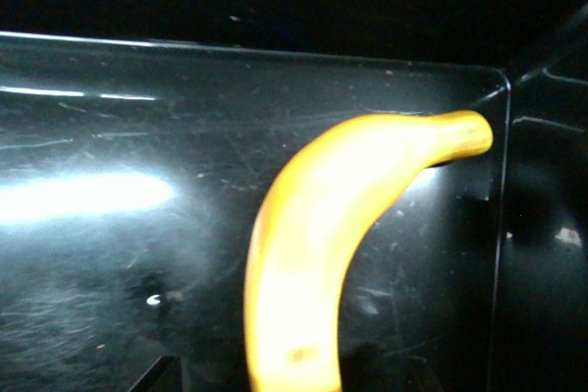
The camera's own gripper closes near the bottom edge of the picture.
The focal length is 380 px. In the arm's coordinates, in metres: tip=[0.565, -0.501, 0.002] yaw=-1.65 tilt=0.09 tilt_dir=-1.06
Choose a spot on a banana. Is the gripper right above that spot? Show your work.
Banana: pixel (304, 291)
Where the gripper would land: (293, 380)
Gap right in the image ~ 0.004 m
Gap up in the image ~ 0.045 m
Image right, in the arm's axes = (cos(yaw), sin(yaw)) = (cos(-1.65), sin(-1.65)) = (-0.079, -0.997)
Image up, in the arm's axes = (-sin(yaw), cos(yaw)) = (0.997, -0.079)
Move = gap right * image right + gap up * image up = 0.004 * (-0.079, -0.997) + 0.045 * (0.997, -0.079) = (0.045, -0.008) m
Target = tip + move = (0.565, -0.501) + (0.045, -0.008) = (0.610, -0.509) m
Length of the move = sqrt(0.045**2 + (-0.008)**2) = 0.046 m
Lined up (within 0.02 m)? 0.046 >= 0.02, so no
